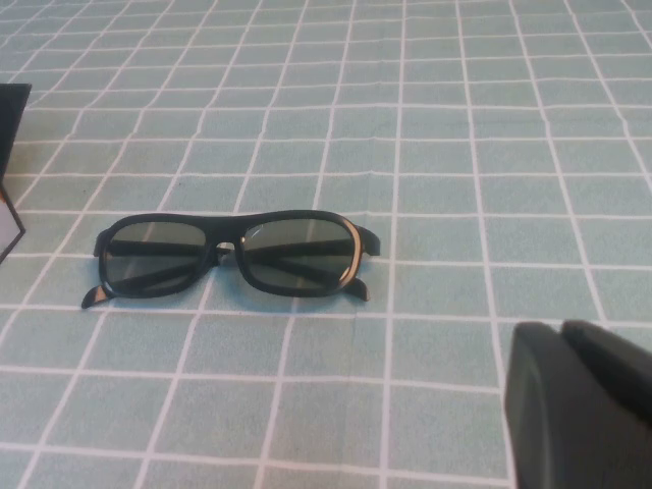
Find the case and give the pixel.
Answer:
(11,122)

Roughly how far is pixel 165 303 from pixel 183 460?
0.300ft

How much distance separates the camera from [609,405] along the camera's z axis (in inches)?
3.38

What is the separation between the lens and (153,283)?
32.0 centimetres

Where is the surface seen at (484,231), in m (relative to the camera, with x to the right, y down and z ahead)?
(0.091, -0.011, 0.334)

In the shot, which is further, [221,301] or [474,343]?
[221,301]

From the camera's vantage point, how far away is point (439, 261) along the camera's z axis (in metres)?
0.32

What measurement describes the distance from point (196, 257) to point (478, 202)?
0.16m

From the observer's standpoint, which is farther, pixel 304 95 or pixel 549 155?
pixel 304 95

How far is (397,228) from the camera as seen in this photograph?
34.2cm

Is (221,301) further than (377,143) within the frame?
No

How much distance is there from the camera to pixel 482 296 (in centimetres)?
29.9

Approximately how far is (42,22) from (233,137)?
330mm

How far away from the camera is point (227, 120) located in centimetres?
44.7

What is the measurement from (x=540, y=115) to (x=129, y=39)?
37.7 cm

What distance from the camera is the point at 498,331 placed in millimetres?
282

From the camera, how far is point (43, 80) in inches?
20.52

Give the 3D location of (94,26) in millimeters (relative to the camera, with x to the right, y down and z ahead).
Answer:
(-218, -220, 605)

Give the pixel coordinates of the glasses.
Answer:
(229, 254)
